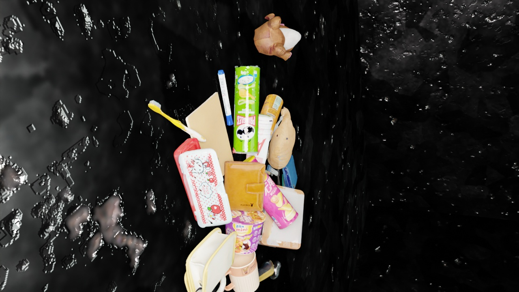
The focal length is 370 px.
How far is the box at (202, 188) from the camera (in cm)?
82.4
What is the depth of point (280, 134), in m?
1.13
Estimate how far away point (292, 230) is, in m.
1.04
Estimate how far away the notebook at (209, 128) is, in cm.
91.8
